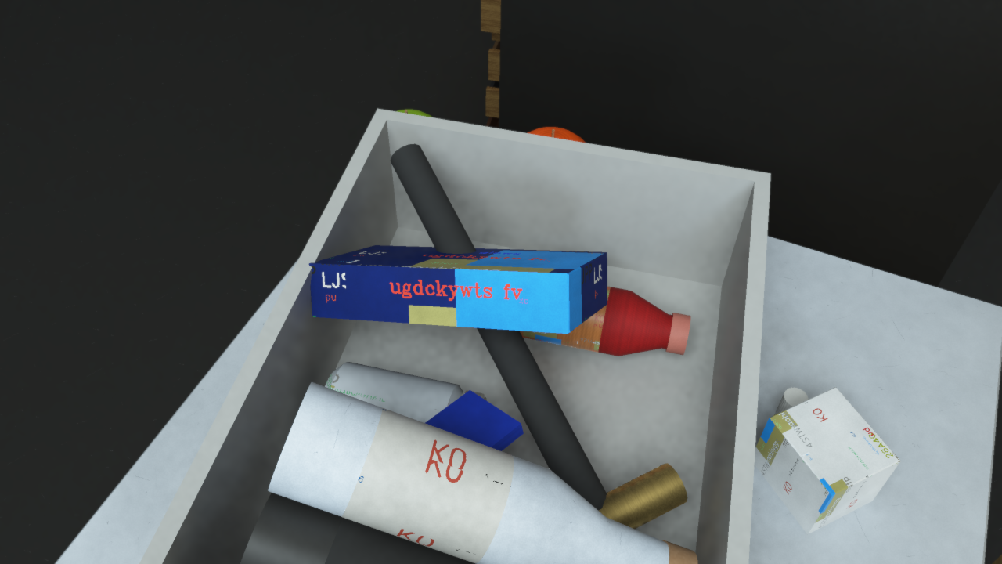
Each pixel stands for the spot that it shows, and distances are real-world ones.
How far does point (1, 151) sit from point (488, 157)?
1.982m

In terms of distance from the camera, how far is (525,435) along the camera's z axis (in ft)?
2.084

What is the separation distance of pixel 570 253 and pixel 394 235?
0.717ft

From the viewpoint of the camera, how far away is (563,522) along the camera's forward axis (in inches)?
18.21

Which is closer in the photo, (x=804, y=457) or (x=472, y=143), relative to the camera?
(x=804, y=457)

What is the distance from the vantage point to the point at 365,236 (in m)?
0.684

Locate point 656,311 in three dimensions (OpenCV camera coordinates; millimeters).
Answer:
(115, 22, 658)

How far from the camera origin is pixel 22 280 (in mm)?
1944

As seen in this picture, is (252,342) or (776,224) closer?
(252,342)

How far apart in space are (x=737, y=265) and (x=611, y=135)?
48.3cm

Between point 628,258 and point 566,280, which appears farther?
point 628,258

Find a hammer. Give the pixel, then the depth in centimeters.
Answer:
[528,377], 57.1 centimeters

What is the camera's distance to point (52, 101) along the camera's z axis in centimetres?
234.9

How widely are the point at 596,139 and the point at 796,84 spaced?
0.259 meters

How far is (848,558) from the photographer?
58.2 centimetres

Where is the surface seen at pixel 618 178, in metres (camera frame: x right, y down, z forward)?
(0.088, -0.078, 0.670)

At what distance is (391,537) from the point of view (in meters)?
0.474

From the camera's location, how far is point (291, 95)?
93.76 inches
